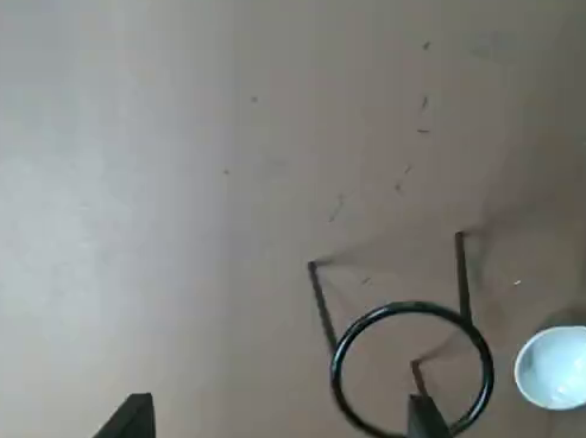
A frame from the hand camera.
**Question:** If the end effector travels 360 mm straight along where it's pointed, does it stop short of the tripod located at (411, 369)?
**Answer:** no

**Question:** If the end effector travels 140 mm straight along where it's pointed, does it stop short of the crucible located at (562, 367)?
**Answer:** yes

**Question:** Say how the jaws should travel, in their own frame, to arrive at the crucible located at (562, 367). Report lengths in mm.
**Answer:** right: 196 mm, down: 60 mm, forward: 179 mm

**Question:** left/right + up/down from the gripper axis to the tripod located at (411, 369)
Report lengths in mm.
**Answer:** right: 89 mm, down: 71 mm

